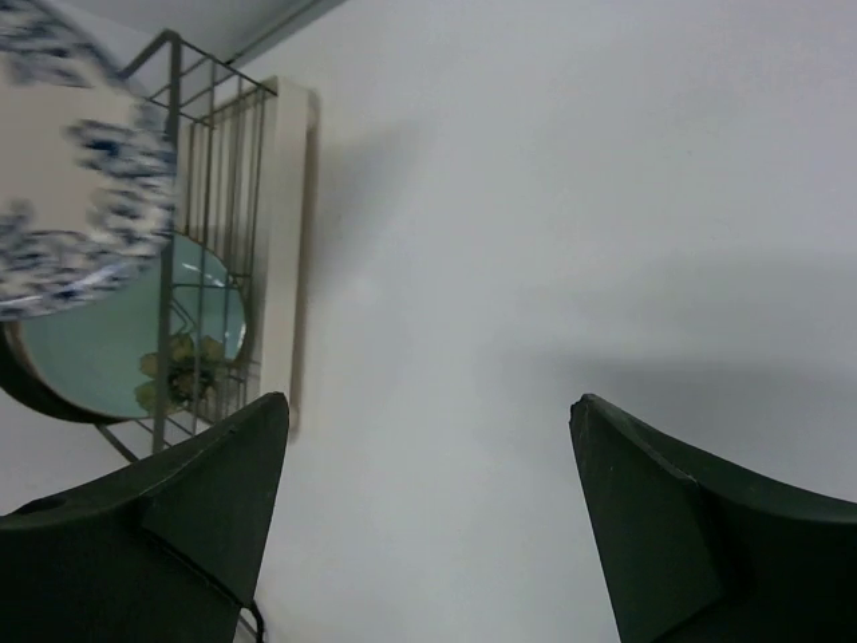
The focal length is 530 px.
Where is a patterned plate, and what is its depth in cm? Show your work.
Location: (87, 173)
Edge pixels: (87, 38), (87, 300)
Span in pixels = 300 - 38 = 262 px
True span ≈ 14.1 cm
Depth = focal length · true span / span in pixels = 530 · 14.1 / 262 = 28.5 cm
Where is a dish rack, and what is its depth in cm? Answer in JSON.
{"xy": [243, 133], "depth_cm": 60.0}
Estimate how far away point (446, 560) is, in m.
0.392
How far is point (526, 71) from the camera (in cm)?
35.0
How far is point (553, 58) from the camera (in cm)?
33.5
